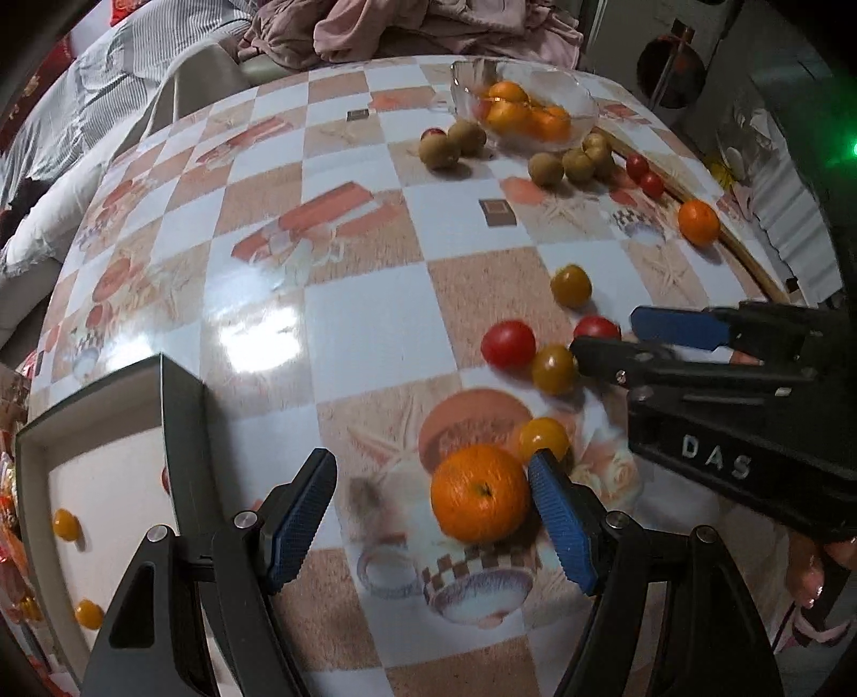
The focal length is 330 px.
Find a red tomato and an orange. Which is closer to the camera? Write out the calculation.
Red tomato: at (507, 347), depth ≈ 13.8 cm
Orange: at (480, 490), depth ≈ 10.6 cm
Comparison: 10.6 < 13.8
Closer to the camera: orange
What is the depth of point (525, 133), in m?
0.20
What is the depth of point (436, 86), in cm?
26.0
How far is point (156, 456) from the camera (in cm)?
12.4
